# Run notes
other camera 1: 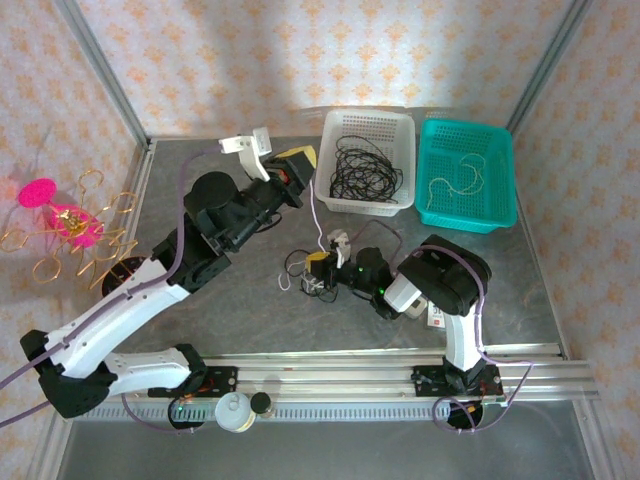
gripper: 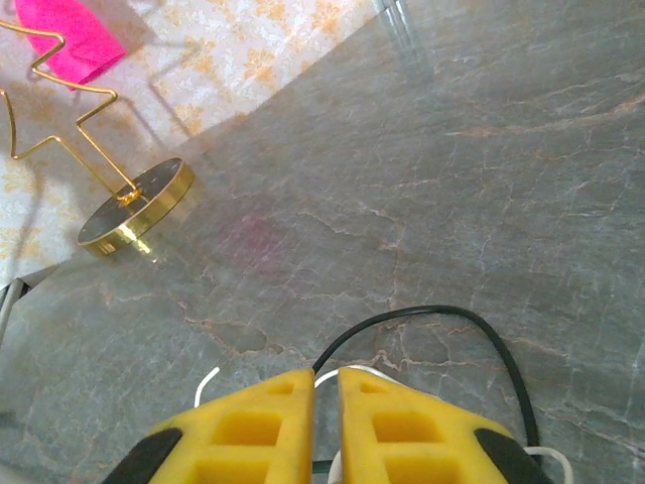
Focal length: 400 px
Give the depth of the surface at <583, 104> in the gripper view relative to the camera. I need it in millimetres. 219mm
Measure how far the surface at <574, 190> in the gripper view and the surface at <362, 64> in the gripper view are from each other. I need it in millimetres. 356mm
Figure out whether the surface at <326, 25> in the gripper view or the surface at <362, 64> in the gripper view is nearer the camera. the surface at <362, 64> in the gripper view
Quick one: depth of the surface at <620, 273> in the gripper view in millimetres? 141mm
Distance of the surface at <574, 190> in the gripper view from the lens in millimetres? 179mm
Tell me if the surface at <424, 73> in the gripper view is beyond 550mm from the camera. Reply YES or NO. NO
